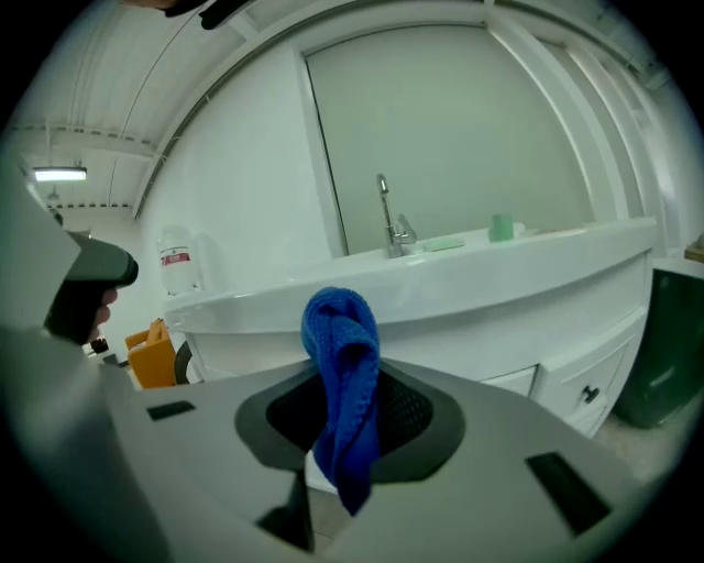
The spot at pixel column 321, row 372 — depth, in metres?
The depth is 0.079 m.
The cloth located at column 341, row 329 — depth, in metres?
The depth is 0.084 m.
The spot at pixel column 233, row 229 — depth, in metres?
The depth is 0.846 m.
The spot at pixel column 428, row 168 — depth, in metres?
The depth is 0.678 m.
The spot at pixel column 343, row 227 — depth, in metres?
The depth is 0.830 m.
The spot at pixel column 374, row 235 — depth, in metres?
The depth is 0.796 m.
